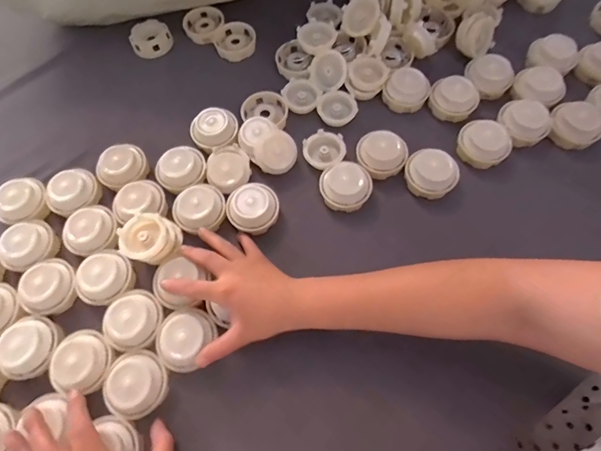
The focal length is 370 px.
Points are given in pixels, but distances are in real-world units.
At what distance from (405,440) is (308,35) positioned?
54.5cm

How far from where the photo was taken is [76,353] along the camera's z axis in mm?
375

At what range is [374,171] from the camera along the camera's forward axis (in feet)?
1.54

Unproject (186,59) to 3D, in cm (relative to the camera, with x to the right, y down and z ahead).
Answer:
(-18.3, -26.5, 58.7)

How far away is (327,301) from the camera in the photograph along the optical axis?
0.36m

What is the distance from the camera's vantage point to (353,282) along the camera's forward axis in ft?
1.19

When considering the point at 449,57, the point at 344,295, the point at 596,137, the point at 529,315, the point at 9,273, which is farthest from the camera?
the point at 449,57

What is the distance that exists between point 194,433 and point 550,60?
0.67 meters

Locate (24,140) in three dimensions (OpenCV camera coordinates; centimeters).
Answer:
(-41.7, -12.8, 55.1)

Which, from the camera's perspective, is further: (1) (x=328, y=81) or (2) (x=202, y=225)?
(1) (x=328, y=81)

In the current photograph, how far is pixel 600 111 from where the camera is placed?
481 mm

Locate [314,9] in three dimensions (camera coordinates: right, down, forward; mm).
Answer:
(22, -343, 586)

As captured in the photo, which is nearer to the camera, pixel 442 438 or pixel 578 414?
pixel 442 438

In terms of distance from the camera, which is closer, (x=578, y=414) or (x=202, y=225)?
(x=202, y=225)

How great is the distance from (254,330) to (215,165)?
215 millimetres

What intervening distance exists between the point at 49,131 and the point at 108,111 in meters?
0.09

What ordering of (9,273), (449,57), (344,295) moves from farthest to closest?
(449,57)
(9,273)
(344,295)

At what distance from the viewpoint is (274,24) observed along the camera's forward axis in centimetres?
66.6

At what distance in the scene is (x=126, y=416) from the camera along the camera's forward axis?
0.36 metres

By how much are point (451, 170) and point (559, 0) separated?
379mm

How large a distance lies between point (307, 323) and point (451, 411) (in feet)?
0.77

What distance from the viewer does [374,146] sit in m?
0.46

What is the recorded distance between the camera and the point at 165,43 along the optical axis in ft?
1.89
